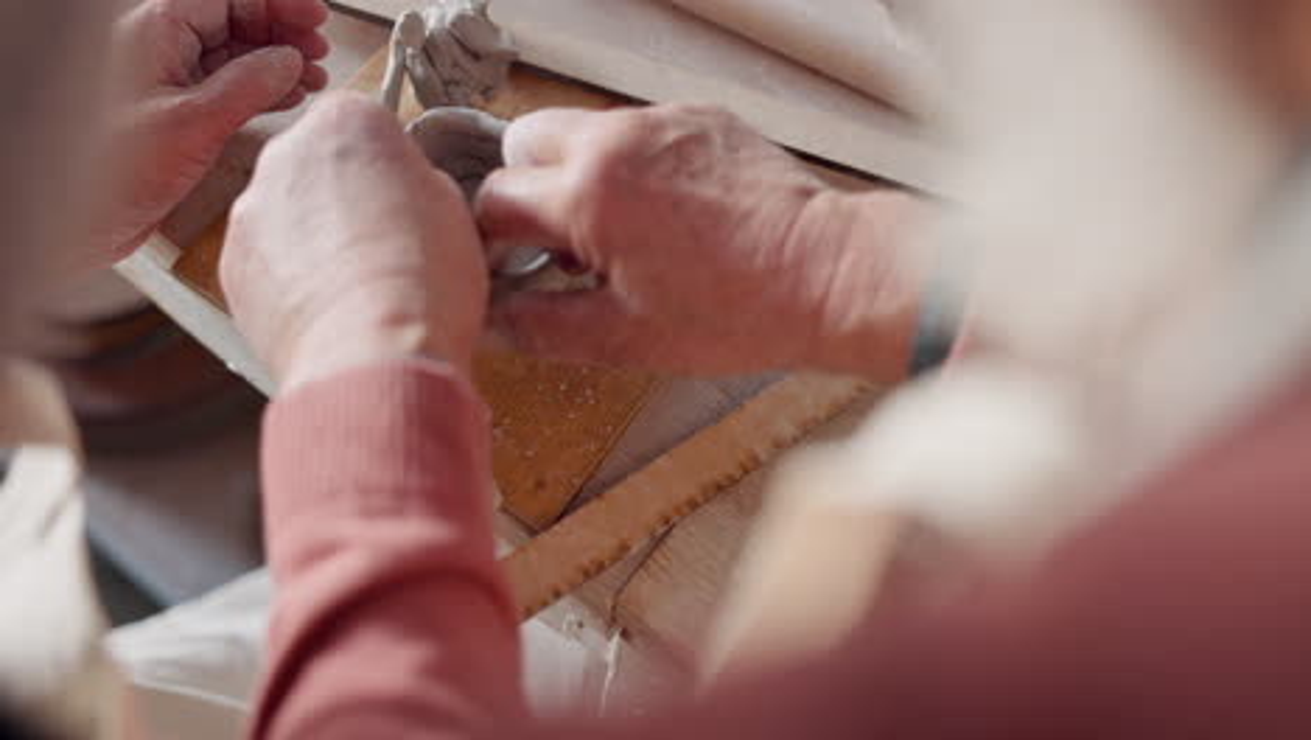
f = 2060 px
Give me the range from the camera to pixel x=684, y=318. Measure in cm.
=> 85.2 centimeters
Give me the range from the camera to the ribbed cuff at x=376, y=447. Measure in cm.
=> 71.3 centimeters
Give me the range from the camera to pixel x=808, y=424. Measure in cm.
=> 97.8 centimeters
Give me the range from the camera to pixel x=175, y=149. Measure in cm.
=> 99.3 centimeters
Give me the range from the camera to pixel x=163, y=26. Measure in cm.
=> 102.3 centimeters
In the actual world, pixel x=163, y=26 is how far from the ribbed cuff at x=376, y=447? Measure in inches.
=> 15.6 inches
